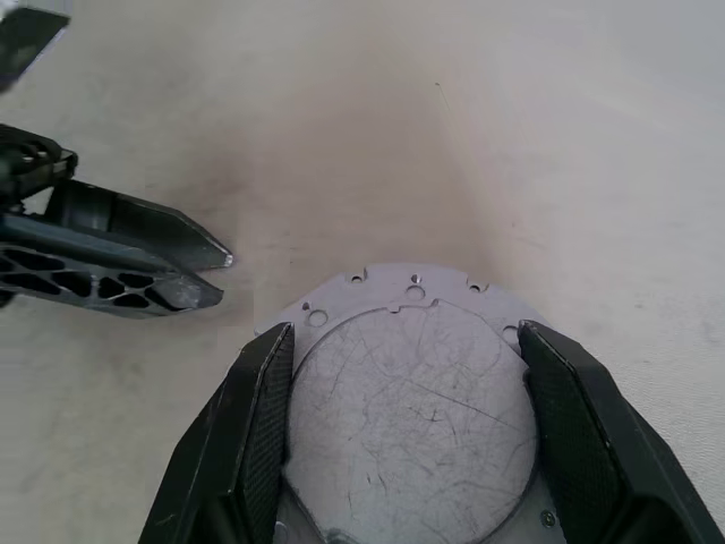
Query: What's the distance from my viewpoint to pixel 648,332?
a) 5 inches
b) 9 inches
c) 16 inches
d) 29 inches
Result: a
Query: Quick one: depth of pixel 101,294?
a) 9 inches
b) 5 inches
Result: b
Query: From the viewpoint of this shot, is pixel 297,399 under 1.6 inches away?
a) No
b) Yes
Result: a
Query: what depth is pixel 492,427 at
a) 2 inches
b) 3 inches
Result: b
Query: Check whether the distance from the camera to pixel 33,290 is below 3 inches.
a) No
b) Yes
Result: a
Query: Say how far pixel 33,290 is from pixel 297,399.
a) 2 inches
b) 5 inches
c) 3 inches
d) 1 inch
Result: c
